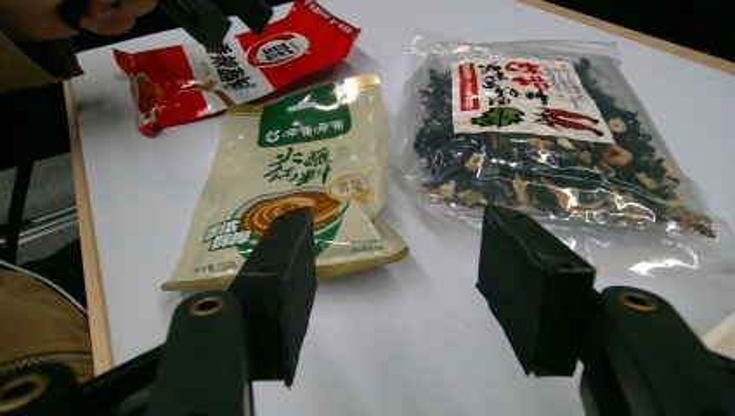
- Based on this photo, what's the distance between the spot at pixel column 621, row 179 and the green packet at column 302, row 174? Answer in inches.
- 8 inches
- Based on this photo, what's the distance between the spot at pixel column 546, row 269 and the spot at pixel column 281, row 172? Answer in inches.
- 8 inches
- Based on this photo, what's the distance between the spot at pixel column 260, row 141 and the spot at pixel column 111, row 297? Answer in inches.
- 6 inches
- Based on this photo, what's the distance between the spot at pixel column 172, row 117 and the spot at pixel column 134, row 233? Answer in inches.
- 5 inches
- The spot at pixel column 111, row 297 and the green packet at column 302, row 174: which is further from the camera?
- the green packet at column 302, row 174
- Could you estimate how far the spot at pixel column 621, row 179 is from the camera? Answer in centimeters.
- 21 centimeters
